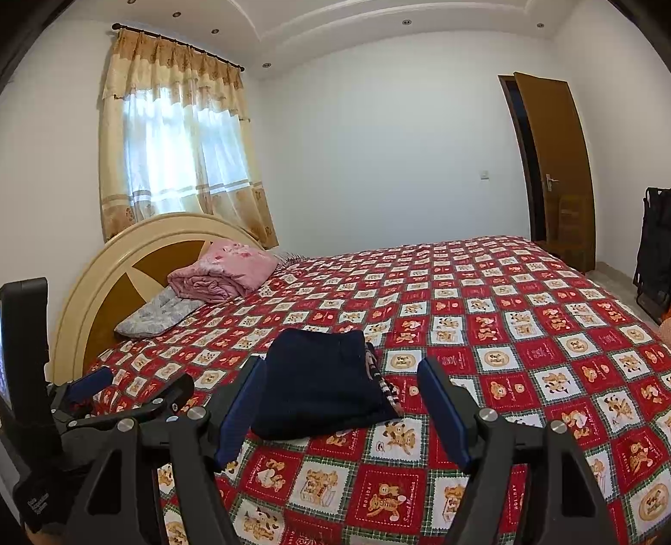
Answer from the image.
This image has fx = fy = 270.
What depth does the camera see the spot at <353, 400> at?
0.37 m

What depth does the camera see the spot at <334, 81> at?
2.18 m

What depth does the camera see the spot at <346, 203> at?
2.44 m

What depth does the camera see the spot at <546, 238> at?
1.85 m

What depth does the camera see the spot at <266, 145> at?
2.47 m

